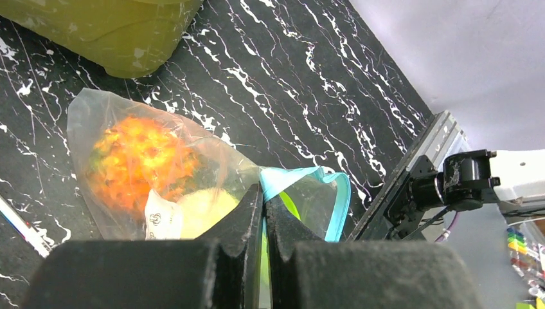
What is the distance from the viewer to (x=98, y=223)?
0.958 ft

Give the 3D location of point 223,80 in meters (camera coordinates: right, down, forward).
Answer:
(-0.066, -0.116, 0.422)

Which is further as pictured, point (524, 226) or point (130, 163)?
point (524, 226)

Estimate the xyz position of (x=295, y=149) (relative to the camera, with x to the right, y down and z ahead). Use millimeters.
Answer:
(44, -13, 447)

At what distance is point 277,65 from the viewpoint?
483 millimetres

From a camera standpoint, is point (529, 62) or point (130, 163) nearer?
point (130, 163)

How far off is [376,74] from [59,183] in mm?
600

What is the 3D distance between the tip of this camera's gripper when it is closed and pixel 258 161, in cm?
25.9

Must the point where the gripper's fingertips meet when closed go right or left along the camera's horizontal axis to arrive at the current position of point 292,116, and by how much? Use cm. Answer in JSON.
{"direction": "right", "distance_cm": 4.4}

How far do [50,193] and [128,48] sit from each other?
6.67 inches

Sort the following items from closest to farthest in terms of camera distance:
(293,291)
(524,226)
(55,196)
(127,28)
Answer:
(293,291) < (127,28) < (55,196) < (524,226)

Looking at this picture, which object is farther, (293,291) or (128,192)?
(128,192)

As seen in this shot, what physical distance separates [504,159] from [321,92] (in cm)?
30.1

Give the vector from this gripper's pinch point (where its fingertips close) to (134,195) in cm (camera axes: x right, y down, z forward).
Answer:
(-10.8, 1.3, 8.0)

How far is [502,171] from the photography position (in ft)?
1.324

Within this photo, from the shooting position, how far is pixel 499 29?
541mm

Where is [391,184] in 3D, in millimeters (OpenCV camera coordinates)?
(236, 52, 526)

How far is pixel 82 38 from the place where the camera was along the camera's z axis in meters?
0.276

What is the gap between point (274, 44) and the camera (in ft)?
1.623

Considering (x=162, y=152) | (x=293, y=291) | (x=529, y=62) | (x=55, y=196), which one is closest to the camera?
(x=293, y=291)

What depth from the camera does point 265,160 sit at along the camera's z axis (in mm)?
414

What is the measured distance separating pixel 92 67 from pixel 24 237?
203 mm

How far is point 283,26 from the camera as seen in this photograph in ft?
1.700

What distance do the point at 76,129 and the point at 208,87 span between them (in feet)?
0.591

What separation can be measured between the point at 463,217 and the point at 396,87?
32.4cm

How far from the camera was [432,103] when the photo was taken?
0.696 meters

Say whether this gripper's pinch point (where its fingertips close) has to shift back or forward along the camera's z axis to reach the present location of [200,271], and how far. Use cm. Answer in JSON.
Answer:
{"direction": "back", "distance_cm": 11.5}
